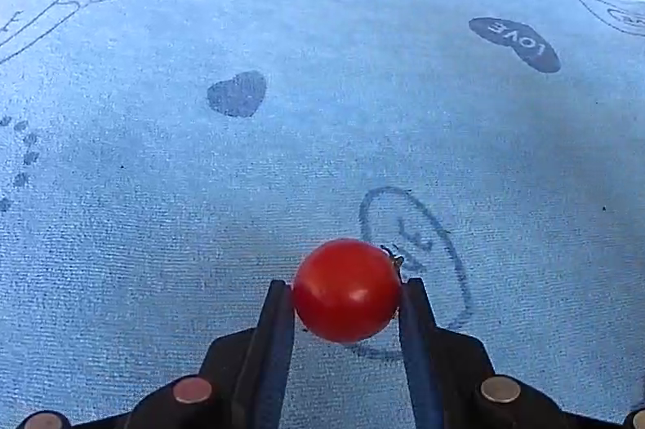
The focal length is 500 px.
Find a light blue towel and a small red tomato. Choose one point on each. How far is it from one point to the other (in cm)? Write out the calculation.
Light blue towel: at (54, 170), depth: about 19.6 cm
Small red tomato: at (344, 285), depth: about 11.6 cm
Difference across the image: about 13.1 cm
Depth difference = 19.6 - 11.6 = 8.0 cm
Distance = sqrt(difference across the image^2 + depth difference^2) = sqrt(13.1^2 + 8.0^2) = 15.3 cm
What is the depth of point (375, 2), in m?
0.36
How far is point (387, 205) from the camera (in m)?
0.22
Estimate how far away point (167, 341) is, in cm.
15.8
